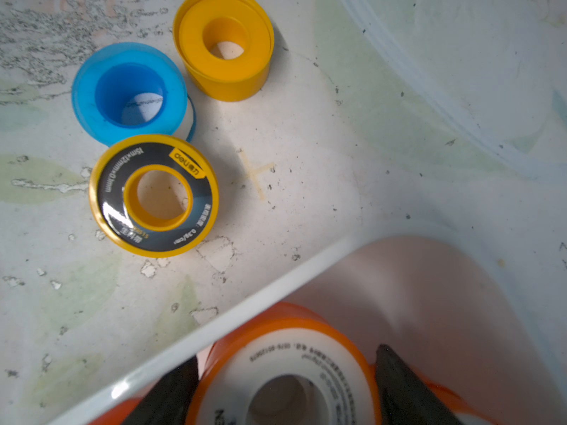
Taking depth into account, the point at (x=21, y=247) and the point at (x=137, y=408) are 0.126 m apart.
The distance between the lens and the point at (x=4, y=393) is 0.114 m.
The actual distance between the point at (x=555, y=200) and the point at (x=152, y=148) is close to 0.272 m.
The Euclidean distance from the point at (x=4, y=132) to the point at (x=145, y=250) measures 0.110 m.
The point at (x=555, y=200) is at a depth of 0.180 m.
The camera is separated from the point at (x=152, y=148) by 0.108 m.
